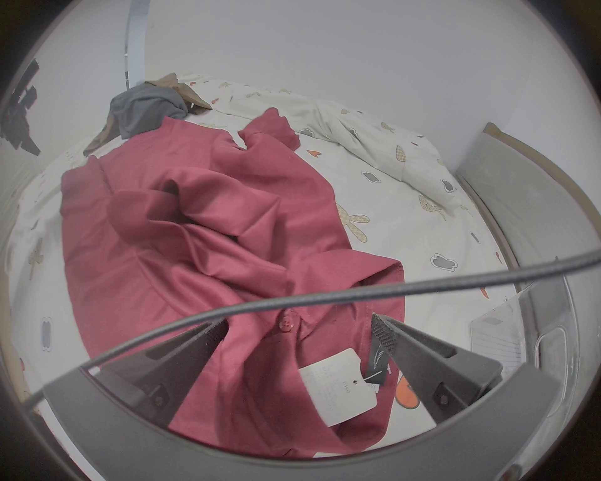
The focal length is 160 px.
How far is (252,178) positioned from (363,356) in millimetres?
209

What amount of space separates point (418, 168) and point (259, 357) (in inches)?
17.75

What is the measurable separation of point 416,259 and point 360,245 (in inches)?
3.51

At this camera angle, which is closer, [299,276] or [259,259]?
[259,259]

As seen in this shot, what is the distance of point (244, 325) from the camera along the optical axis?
85 millimetres

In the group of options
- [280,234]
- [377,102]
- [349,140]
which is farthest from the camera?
[377,102]

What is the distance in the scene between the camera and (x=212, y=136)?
0.869 feet

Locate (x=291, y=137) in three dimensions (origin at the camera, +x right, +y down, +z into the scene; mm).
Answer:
(-12, -148, 211)

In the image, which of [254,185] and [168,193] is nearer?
[168,193]

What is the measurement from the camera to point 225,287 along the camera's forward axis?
0.097m

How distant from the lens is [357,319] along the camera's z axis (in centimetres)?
12.7

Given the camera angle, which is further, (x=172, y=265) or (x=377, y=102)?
(x=377, y=102)

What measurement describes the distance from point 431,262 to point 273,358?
0.787 ft

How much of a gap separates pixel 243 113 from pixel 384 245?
2.059ft

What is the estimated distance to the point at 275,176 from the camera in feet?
0.566

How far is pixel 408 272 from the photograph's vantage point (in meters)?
0.179

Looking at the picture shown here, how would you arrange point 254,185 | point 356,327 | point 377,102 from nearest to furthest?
point 356,327
point 254,185
point 377,102

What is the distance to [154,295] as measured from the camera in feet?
0.309

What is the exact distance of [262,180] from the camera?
0.179m

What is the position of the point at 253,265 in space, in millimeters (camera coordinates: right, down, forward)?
(-31, 16, 104)

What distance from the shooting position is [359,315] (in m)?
0.129

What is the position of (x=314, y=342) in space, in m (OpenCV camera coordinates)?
(0.011, 0.075, 0.108)

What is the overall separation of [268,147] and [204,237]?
0.420ft
